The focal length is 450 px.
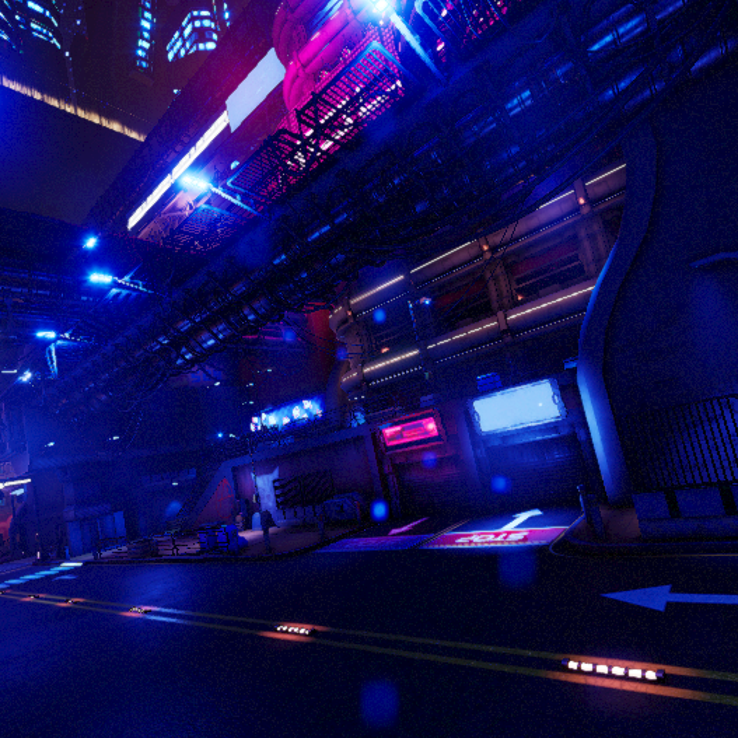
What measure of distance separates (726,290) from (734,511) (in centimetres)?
659

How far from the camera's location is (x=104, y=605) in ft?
51.0

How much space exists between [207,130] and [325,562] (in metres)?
53.7

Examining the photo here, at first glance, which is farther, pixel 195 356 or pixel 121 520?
pixel 121 520

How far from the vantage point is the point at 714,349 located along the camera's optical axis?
12.4m

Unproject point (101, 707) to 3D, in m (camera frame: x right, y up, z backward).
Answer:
(-4.60, -5.85, -7.43)

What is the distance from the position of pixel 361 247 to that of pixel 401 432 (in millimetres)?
8795

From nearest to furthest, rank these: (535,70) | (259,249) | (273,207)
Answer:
(535,70) → (273,207) → (259,249)

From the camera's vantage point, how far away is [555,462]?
57.1 feet

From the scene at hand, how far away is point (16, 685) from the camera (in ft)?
30.9

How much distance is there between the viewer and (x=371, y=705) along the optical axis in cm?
577

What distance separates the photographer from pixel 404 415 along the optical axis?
21.0 metres

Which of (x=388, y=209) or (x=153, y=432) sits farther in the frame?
(x=153, y=432)

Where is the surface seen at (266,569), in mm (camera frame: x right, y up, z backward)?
(-3713, -7343, -15944)

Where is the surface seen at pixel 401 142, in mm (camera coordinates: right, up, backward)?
(1002, 6846, -14156)

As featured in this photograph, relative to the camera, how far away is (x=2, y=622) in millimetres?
16365

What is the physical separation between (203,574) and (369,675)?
13.1 metres

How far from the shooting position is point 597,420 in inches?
549

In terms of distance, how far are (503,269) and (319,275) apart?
1102 cm

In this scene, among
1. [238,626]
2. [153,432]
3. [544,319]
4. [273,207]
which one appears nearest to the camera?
[238,626]

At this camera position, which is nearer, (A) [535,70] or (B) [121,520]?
(A) [535,70]

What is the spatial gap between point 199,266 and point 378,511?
14.0m

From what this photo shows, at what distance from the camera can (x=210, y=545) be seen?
72.4 ft
